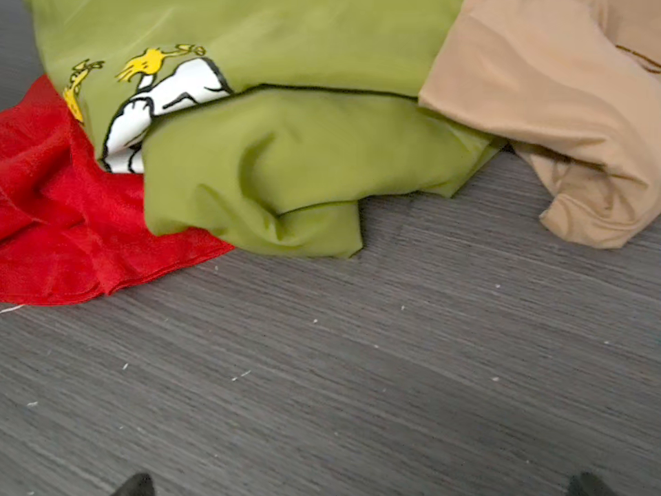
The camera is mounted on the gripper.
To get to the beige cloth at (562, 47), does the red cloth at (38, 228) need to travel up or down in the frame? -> up
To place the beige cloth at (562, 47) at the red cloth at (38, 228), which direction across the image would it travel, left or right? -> left
